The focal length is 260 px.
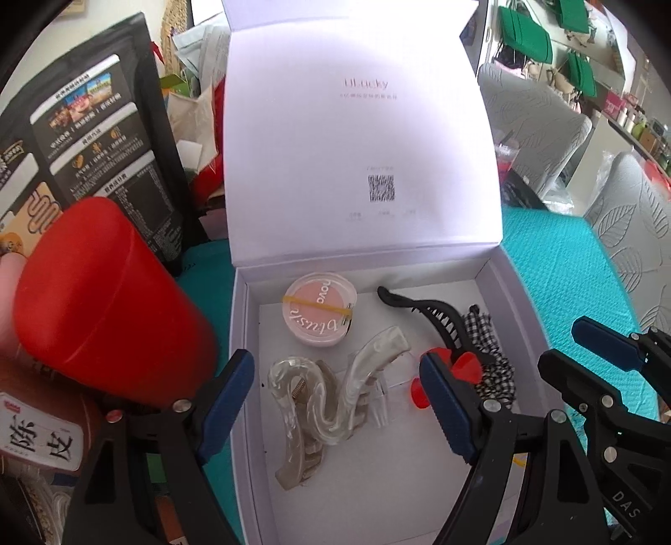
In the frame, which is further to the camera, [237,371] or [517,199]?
[517,199]

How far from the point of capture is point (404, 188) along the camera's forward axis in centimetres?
17.3

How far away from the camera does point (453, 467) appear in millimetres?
144

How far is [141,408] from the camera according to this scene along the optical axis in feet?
0.45

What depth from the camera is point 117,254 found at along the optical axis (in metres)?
0.09

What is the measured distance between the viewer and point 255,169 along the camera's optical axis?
0.16 meters

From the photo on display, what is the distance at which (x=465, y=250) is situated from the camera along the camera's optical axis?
0.634 feet

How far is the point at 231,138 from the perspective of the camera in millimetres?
156

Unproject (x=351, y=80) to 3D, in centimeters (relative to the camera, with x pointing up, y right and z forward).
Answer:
(15.7, 1.3, 15.3)

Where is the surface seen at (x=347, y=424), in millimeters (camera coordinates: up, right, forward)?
(-77, 7, 126)

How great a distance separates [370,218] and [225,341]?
0.510 ft

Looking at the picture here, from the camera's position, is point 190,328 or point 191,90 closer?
point 190,328

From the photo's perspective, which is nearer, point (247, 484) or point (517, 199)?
point (247, 484)

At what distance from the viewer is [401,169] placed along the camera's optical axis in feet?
0.56

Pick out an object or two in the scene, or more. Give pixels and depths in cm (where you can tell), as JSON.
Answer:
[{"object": "red canister", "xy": [109, 302]}, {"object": "pink blush compact", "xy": [321, 310], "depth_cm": 17.6}, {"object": "gingham scrunchie", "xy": [498, 381], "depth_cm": 15.6}, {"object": "black hair clip", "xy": [428, 310], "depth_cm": 18.9}, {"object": "black printed bag", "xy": [97, 138]}, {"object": "white box", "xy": [243, 475], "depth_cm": 10.9}]

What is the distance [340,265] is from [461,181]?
4.67 inches

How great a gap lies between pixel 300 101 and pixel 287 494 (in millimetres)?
286

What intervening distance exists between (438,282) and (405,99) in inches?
6.46
